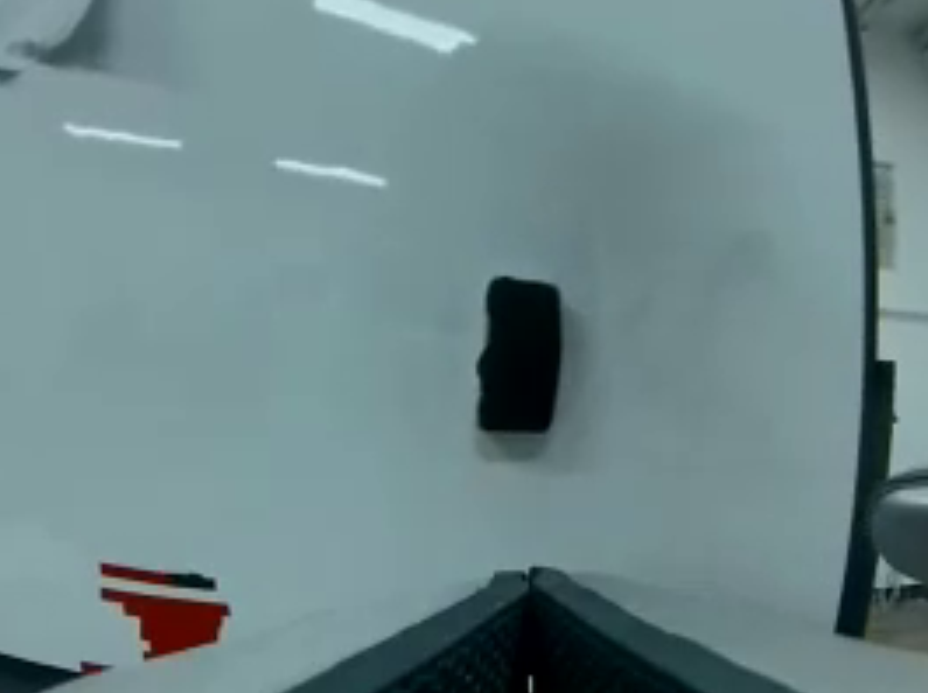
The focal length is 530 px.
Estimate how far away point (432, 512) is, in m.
0.389
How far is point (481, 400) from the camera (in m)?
0.377
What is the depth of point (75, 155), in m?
0.340
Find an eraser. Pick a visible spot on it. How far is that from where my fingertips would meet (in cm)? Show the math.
Where the fingertips would meet: pixel (541, 554), depth ≈ 11.0 cm
Eraser: pixel (520, 355), depth ≈ 37.6 cm
Ahead = object depth - fingertip depth = 37.6 - 11.0 = 26.6 cm
Right of the fingertips ≈ 0.3 cm
Down from the fingertips ≈ -2.2 cm
Total distance = sqrt(ahead^2 + right^2 + down^2) = sqrt(26.6^2 + 0.3^2 + (-2.2)^2) = 26.7 cm
